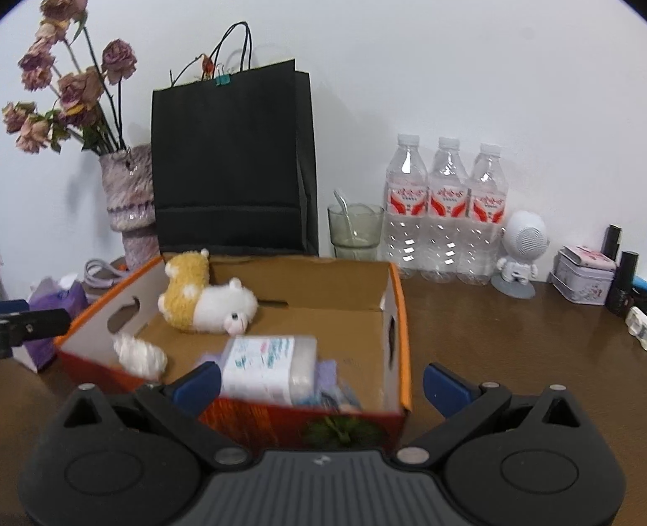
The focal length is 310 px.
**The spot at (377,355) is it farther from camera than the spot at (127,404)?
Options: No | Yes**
Yes

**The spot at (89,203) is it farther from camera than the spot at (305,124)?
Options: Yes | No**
Yes

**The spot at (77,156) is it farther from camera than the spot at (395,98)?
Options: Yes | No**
Yes

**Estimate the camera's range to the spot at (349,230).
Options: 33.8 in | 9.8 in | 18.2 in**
18.2 in

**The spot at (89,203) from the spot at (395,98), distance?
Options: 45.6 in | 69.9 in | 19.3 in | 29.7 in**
29.7 in

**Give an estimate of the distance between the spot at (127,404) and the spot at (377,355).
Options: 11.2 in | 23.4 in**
11.2 in

